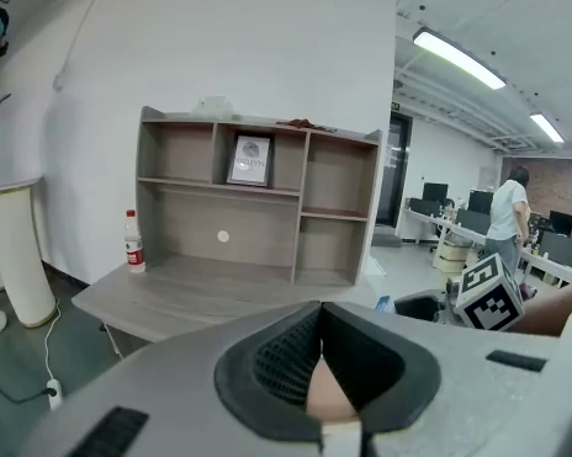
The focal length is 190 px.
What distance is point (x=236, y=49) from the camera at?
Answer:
Approximately 564 mm
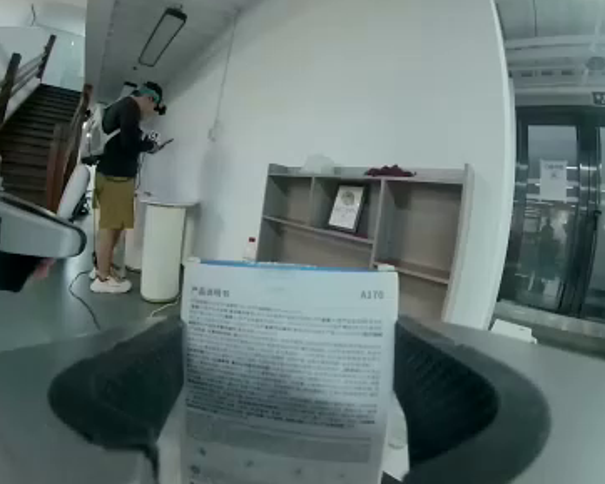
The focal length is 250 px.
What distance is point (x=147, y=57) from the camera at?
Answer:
Approximately 1933 mm
